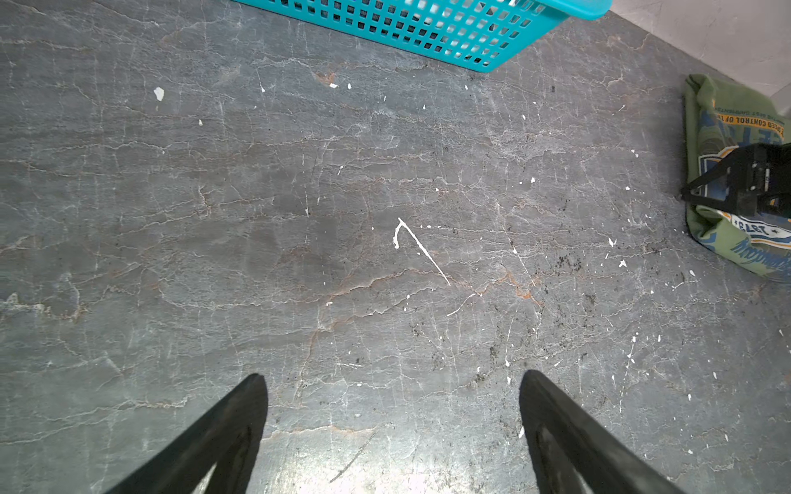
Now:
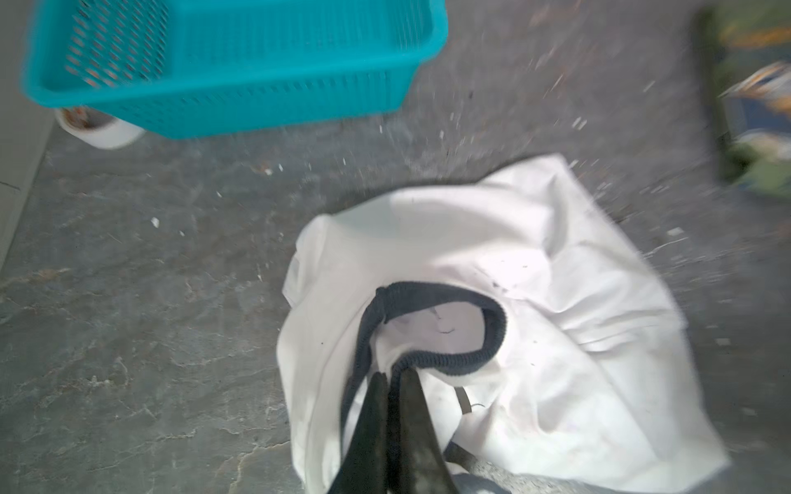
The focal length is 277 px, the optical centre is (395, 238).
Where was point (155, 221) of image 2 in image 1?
[158, 92]
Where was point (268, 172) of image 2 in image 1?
[333, 85]
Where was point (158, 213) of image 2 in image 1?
[166, 83]
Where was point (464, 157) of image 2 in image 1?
[541, 148]
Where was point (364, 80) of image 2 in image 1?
[494, 18]
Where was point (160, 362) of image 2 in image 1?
[142, 294]
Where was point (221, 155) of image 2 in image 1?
[271, 40]
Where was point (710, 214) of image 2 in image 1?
[716, 266]
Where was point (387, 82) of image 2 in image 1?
[512, 33]
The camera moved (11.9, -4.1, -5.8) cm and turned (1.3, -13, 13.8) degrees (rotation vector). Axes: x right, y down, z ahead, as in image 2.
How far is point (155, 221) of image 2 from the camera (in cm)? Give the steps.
Match in image 1: (158, 92)
Lens distortion: small, but non-square pixels can throw off triangulation
Depth by eye: about 30.4 cm
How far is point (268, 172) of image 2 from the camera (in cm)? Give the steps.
Match in image 1: (333, 85)
Lens distortion: small, but non-square pixels can throw off triangulation
Depth by eye: about 31.9 cm
